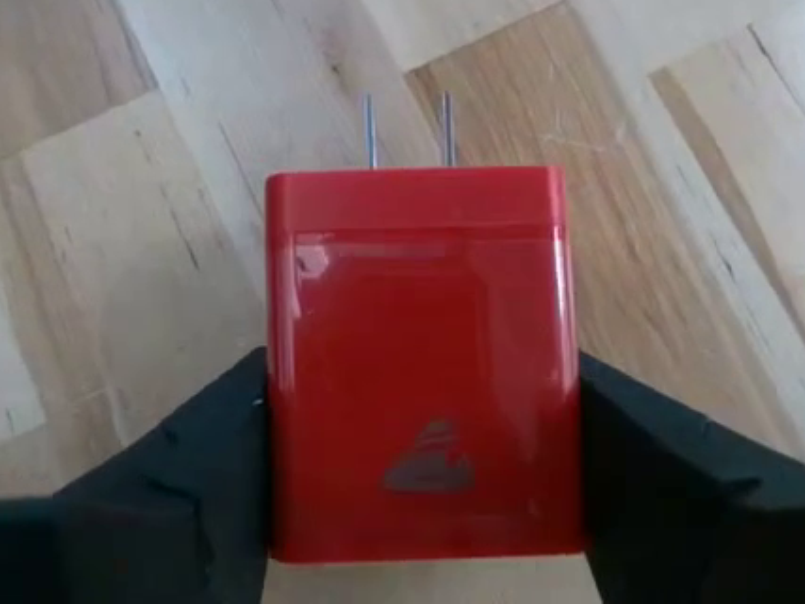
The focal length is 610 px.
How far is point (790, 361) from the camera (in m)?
0.106
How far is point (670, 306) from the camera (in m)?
0.106
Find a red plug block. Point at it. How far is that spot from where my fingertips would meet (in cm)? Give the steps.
Where the fingertips would meet: pixel (424, 372), depth ≈ 10.9 cm
Red plug block: pixel (423, 369), depth ≈ 8.3 cm
Ahead = object depth − fingertip depth = 8.3 − 10.9 = -2.6 cm
Right of the fingertips ≈ -0.3 cm
Down from the fingertips ≈ -0.5 cm
Total distance = √(ahead² + right² + down²) = √((-2.6)² + (-0.3)² + (-0.5)²) = 2.7 cm
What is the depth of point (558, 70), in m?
0.109
